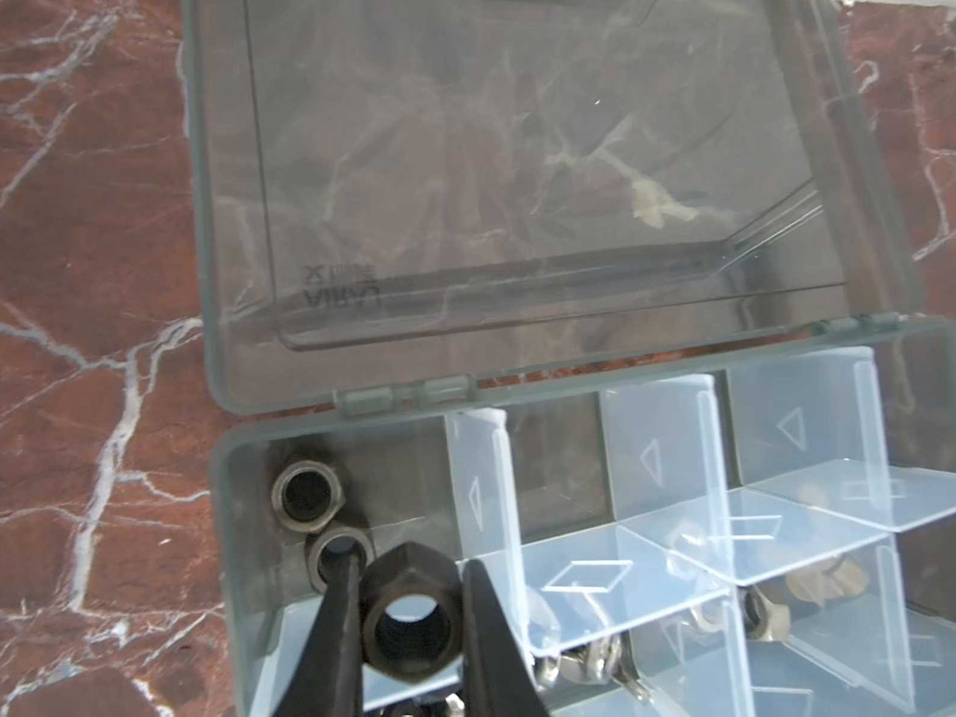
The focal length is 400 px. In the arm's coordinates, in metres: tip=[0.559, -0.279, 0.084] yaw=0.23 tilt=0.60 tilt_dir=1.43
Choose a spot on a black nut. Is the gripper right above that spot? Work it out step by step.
Black nut: pixel (410, 650)
Going straight down, the gripper lands at: (422, 589)
Gap right in the picture ≈ -0.004 m
Gap up in the picture ≈ -0.011 m
Picture right, in the arm's axes = (cos(yaw), sin(yaw)) = (cos(0.23), sin(0.23)) = (0.974, 0.228)
Picture up, in the arm's axes = (-sin(yaw), cos(yaw)) = (-0.228, 0.974)
Move = gap right * picture right + gap up * picture up = -0.004 * (0.974, 0.228) + (-0.011) * (-0.228, 0.974) = (-0.001, -0.012) m
Target = tip + move = (0.559, -0.279) + (-0.001, -0.012) = (0.558, -0.291) m
Distance to move = sqrt((-0.001)^2 + (-0.012)^2) = 0.012 m
Lined up (within 0.02 m)? 0.012 < 0.02, so yes
